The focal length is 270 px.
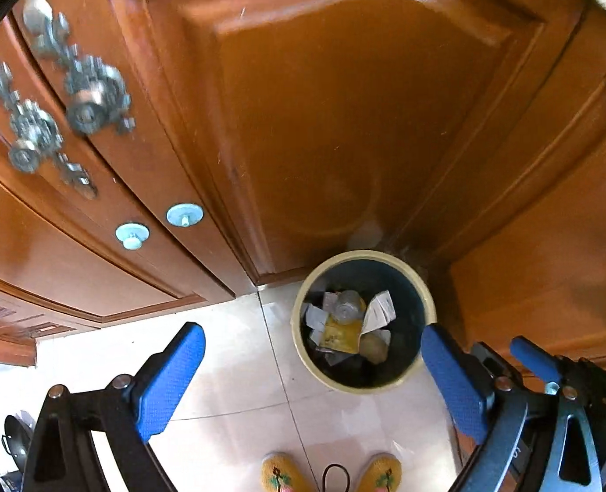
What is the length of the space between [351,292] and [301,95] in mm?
438

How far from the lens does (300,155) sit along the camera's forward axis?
0.803 feet

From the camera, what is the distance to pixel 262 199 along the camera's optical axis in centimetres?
29.8

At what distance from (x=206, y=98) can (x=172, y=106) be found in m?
0.025

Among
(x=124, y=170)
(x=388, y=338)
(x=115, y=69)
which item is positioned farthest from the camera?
(x=388, y=338)

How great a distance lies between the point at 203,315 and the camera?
0.612 metres

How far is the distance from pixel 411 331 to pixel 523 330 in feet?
0.694

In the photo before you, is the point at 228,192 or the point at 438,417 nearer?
the point at 228,192

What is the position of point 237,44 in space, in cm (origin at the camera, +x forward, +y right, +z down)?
(12.3, -3.9, -11.9)

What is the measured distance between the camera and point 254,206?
0.306m

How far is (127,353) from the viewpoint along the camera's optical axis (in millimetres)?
570

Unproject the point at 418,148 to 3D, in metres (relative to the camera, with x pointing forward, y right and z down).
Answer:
(0.268, 0.129, -0.110)

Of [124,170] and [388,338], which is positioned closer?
[124,170]

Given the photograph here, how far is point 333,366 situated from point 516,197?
1.458 feet

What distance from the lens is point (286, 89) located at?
16.7cm

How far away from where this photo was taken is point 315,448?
1.628 ft

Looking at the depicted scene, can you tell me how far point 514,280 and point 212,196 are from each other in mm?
383

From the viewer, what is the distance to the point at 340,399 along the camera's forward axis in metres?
0.546

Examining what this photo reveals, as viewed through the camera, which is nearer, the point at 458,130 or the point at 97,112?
the point at 97,112

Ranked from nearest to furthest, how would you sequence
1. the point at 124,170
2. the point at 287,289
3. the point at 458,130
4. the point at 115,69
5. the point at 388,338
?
the point at 115,69, the point at 124,170, the point at 458,130, the point at 388,338, the point at 287,289

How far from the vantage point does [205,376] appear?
1.835 ft

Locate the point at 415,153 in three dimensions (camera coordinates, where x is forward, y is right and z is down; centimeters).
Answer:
(27.9, 12.9, -10.7)

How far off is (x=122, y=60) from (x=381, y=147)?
0.799ft
